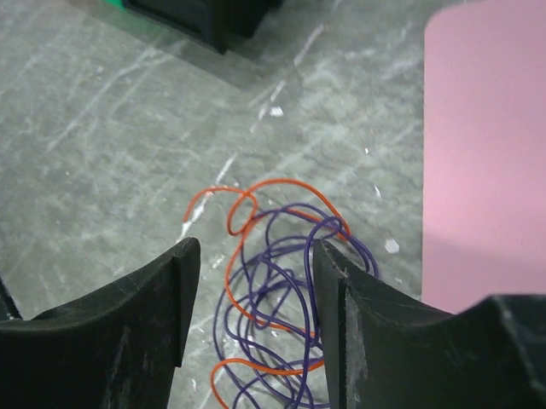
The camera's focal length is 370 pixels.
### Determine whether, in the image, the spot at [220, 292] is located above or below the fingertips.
below

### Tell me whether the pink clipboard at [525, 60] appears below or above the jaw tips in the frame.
above

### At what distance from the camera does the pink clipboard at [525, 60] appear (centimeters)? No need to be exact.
18

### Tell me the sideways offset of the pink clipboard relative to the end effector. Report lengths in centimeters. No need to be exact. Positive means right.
13

